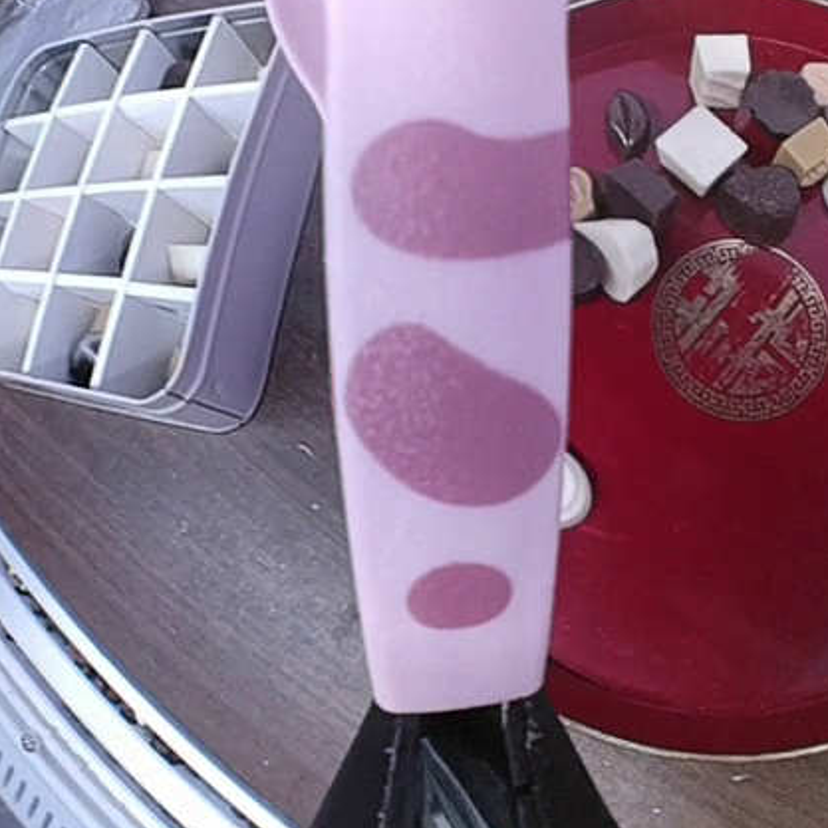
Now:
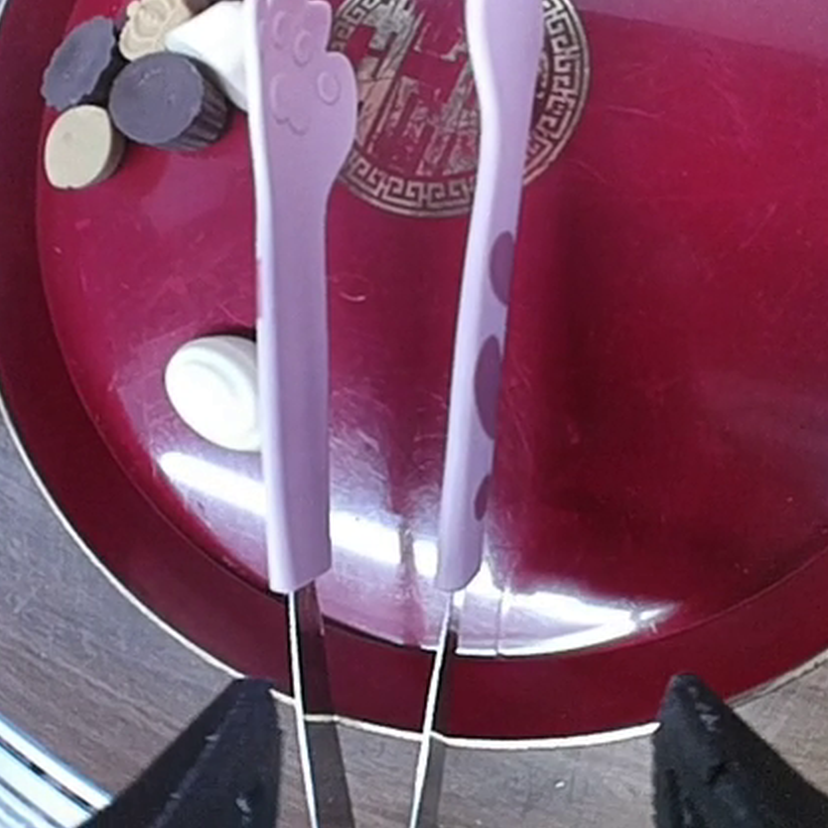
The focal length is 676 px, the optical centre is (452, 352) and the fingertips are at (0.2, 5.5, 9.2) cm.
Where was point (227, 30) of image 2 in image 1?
[634, 241]
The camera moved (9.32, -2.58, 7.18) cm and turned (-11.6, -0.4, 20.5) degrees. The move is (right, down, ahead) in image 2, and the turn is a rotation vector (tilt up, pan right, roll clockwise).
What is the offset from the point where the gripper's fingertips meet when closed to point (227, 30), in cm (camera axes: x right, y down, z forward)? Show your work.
In image 1: (634, 241)
Lens distortion: too large to triangulate
Estimated depth ≈ 14.1 cm
Right of the camera ≈ -5.3 cm
Down from the camera ≈ -7.6 cm
From the fingertips = (right, down, depth) − fingertips = (-5.3, -7.6, 14.1) − (0.2, 5.5, 9.2) = (-5.5, -13.1, 4.9) cm
If I closed now, would that point be between the fingertips? no
